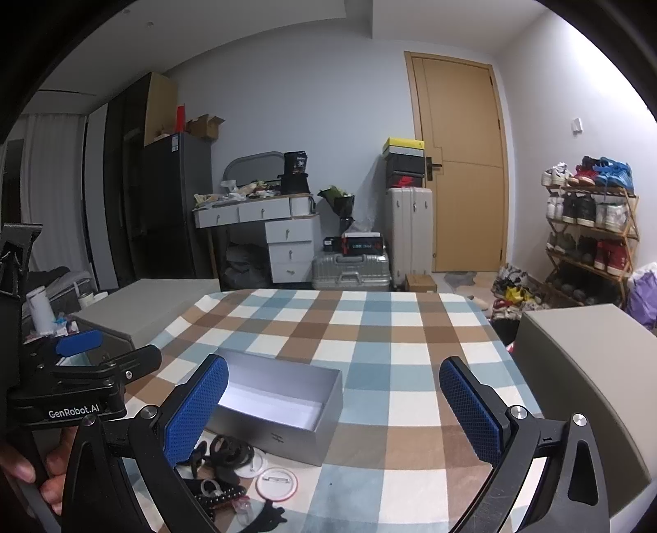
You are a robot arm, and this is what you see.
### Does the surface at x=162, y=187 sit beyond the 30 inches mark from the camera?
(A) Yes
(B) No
A

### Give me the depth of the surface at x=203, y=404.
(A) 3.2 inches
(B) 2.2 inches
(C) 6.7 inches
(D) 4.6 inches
A

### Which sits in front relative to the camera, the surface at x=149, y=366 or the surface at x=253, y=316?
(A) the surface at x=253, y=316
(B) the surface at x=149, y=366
B

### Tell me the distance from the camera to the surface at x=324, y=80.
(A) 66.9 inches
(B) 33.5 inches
A

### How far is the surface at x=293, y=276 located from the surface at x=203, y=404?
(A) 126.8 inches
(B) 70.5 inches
B

